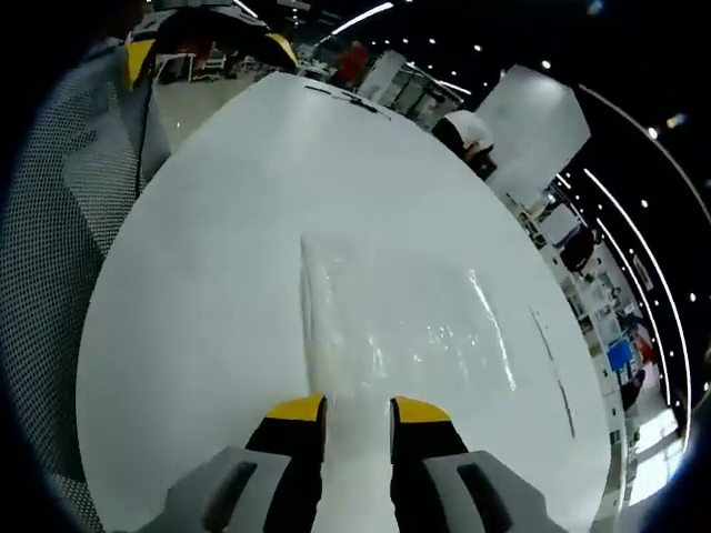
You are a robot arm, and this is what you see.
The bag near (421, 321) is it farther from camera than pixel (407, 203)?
Nope.

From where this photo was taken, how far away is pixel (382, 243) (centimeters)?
I'd say 23.5 cm.

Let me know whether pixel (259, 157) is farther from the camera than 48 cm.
Nope.

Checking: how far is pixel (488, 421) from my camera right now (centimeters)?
Around 16.6 cm.

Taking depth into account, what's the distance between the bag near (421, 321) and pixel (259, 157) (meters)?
Roughly 0.251 m in a straight line.

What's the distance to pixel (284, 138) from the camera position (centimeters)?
Maybe 28.5 cm.

